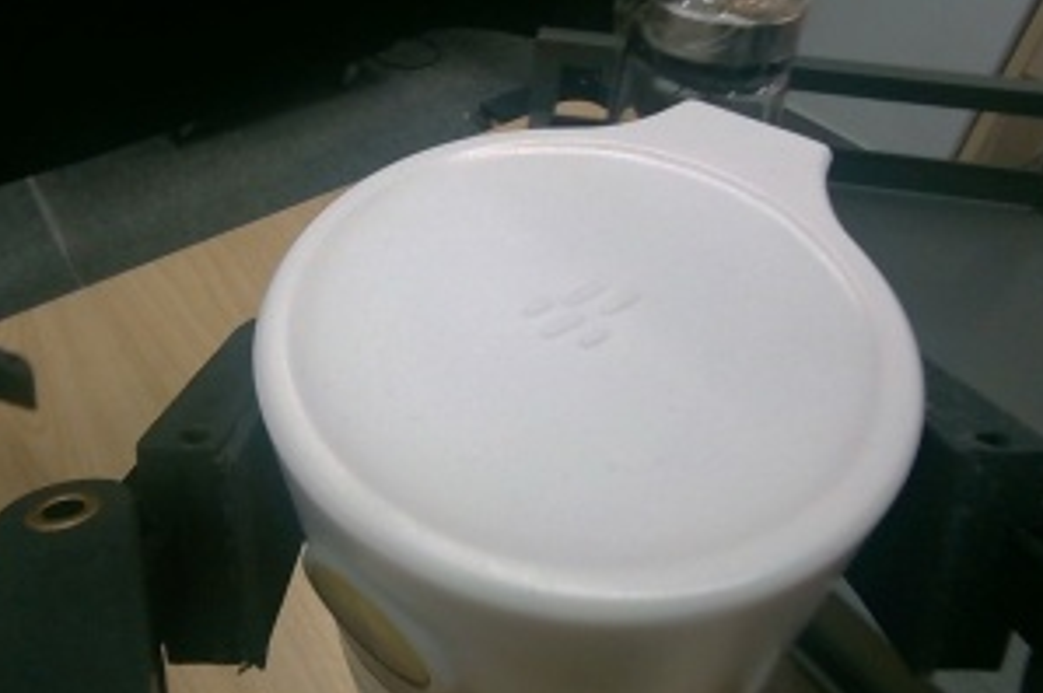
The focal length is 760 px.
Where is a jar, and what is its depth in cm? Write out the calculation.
Pixel: (586, 393)
Edges: (283, 478), (923, 381)
Size in the image = √((923 − 283)² + (478 − 381)²) = 647 px
Physical size ≈ 6.1 cm
Distance from the camera = focal length × physical size / size in the image = 760 × 6.1 / 647 = 7.2 cm
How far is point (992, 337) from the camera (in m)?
0.297
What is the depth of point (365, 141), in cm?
181.4
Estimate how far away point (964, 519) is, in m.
0.074
